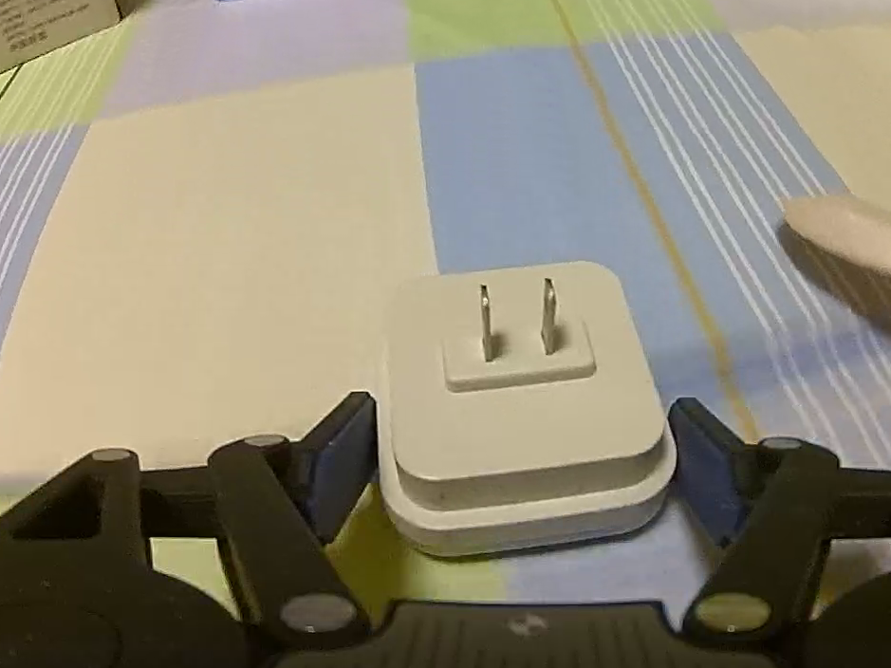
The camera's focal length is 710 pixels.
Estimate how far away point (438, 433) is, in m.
0.13
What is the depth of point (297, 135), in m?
0.25
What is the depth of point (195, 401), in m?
0.17
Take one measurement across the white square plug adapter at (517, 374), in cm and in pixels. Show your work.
Actual size: about 6.0 cm
Edges: (506, 268), (535, 546)
Apparent size = sqrt((535 - 506)^2 + (546 - 268)^2) = 280 px
